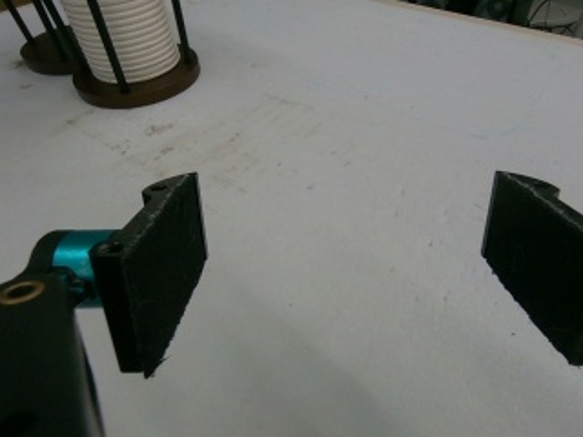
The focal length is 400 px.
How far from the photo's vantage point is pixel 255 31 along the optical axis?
1.406 feet

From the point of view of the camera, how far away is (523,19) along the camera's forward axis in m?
1.59

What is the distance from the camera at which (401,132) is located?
0.28 meters

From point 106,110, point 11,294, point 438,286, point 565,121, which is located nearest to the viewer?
point 11,294

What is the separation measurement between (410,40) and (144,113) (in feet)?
0.86

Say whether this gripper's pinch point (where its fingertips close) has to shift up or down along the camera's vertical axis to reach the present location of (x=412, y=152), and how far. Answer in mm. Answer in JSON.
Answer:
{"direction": "up", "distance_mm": 51}

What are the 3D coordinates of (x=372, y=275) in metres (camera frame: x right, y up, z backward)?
(0.041, -0.029, -0.196)

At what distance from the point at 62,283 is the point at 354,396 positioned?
0.403 feet

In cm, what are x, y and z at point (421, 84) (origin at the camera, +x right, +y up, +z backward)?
(10.9, 11.2, -32.5)

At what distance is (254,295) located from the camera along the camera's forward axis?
194mm

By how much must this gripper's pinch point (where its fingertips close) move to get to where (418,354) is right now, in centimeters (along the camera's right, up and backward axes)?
(3.9, -5.2, -5.5)

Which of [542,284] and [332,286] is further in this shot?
[332,286]

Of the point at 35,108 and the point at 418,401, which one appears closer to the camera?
the point at 418,401

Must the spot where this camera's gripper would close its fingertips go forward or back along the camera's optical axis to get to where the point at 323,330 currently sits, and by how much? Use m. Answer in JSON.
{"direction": "forward", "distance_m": 0.066}

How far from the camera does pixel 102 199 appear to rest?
0.828ft

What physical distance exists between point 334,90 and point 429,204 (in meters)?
0.15

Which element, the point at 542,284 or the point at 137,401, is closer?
the point at 542,284

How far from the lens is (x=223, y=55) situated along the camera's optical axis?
39.1 cm

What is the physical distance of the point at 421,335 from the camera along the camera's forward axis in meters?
0.17

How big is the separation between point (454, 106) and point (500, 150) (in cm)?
5.9

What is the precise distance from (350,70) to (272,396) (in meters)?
0.29

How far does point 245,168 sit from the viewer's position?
26.3cm

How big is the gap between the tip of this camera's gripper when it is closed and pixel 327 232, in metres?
0.11

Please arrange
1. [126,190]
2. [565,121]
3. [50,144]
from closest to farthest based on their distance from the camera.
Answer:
[126,190]
[565,121]
[50,144]

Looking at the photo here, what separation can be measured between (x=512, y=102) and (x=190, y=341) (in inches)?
11.27

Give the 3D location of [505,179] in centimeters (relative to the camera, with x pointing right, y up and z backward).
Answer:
(5.5, 1.0, -9.8)

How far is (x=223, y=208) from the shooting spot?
9.37 inches
